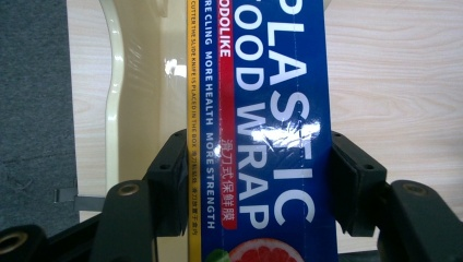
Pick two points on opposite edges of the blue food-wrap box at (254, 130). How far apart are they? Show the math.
Actual size ≈ 5.7 cm
Endpoints: (188, 131), (330, 130)
Apparent size = √((330 − 188)² + (131 − 130)²) = 142 px
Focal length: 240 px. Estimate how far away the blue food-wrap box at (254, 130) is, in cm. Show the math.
Distance from the camera = focal length × actual size ÷ apparent size = 240 × 5.7 ÷ 142 = 9.6 cm
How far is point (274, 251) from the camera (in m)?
0.087
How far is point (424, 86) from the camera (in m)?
0.391
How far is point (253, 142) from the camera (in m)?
0.092
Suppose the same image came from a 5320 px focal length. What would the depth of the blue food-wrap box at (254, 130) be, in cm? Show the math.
Distance from the camera = focal length × actual size ÷ apparent size = 5320 × 5.7 ÷ 142 = 213.5 cm
